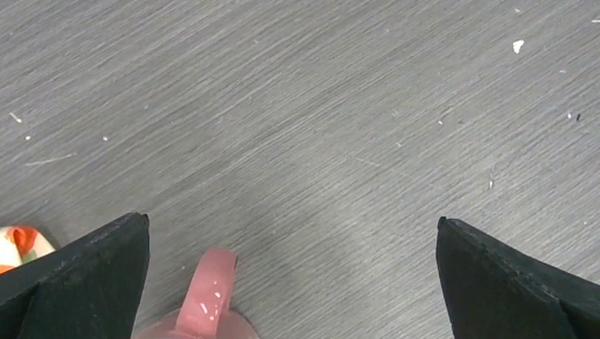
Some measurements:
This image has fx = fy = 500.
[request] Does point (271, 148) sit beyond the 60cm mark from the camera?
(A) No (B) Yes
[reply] (A) No
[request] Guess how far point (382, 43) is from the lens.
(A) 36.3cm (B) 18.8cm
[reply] (A) 36.3cm
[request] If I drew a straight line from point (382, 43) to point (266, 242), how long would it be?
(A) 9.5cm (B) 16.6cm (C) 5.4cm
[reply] (B) 16.6cm
